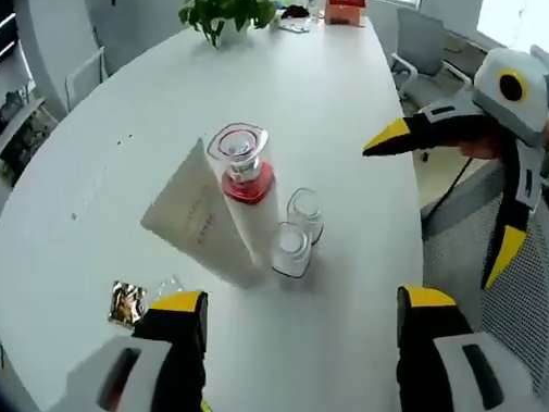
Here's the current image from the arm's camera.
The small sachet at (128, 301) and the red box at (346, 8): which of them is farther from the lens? the red box
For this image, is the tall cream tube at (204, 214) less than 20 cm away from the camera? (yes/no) yes
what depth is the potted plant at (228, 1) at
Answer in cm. 54.3 cm
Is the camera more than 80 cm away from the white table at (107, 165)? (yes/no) no
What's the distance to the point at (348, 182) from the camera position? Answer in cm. 33.7 cm
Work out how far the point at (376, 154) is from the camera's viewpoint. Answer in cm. 18.9 cm
